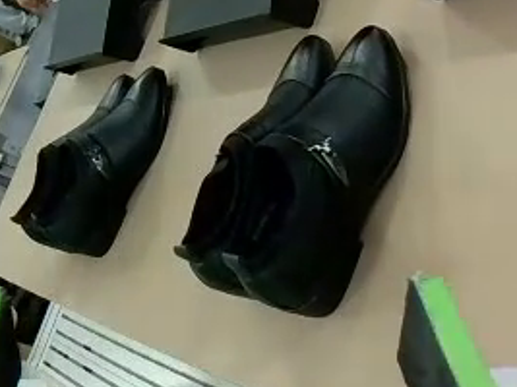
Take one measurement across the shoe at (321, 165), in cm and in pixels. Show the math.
True span ~ 11.1 cm
Edge pixels: (260, 140), (379, 190)
Span in pixels = sqrt((379 - 260)**2 + (190 - 140)**2) = 129 px
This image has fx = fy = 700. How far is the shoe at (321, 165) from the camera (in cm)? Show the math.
Distance from the camera = focal length * true span / span in pixels = 700 * 11.1 / 129 = 60.2 cm
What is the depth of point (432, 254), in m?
0.512
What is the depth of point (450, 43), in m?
0.597
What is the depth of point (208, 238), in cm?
58.6
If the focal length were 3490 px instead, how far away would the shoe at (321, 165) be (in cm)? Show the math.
Distance from the camera = focal length * true span / span in pixels = 3490 * 11.1 / 129 = 300.3 cm
